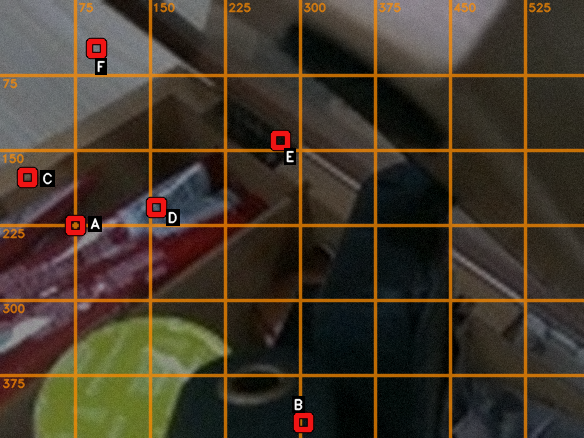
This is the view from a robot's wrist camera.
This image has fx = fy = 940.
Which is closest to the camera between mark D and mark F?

mark D

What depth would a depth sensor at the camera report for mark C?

32.3 cm

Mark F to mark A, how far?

17.9 cm

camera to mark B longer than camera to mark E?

no

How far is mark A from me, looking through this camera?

32.6 cm

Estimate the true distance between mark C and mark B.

27.1 cm

